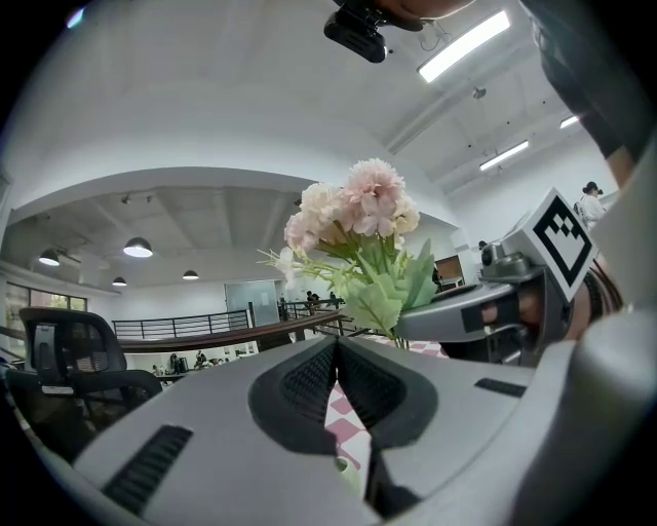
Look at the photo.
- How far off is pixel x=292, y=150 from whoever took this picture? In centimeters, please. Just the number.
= 142
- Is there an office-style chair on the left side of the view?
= Yes, a black office-style chair is on the left.
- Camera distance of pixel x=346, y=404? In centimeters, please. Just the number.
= 43
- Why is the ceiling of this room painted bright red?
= The ceiling isn't red; it is white.
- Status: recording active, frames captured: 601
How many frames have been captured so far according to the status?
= The status says 601 frames have been captured.
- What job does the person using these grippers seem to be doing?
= Handling or arranging flowers
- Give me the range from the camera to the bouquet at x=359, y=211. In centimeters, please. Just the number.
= 12
